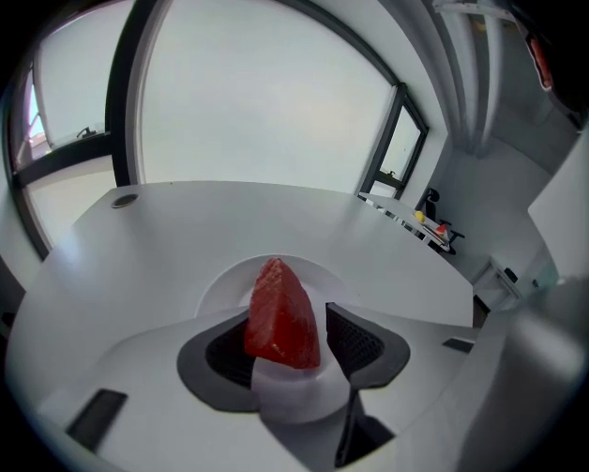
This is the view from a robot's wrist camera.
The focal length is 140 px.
which farther the surface at <415, 244> vs the surface at <253, 236>:
surface at <415, 244>
range to the surface at <200, 287> (inches):
6
Euclidean distance the surface at <324, 157> to the surface at <200, 287> (inches):
39
